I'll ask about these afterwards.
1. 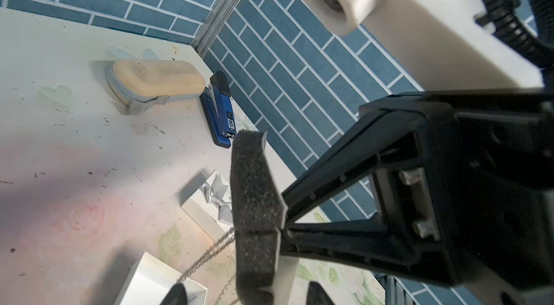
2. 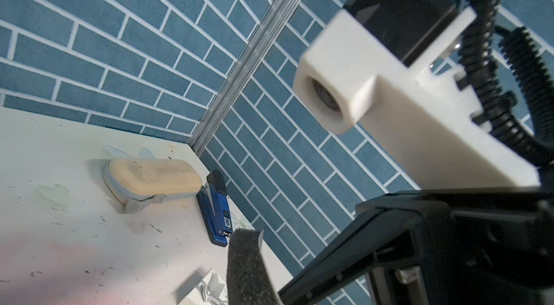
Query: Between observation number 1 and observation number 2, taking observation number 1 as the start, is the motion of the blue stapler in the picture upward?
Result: no
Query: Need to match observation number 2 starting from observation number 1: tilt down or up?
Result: up
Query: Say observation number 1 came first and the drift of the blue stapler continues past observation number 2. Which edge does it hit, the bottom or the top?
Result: the bottom
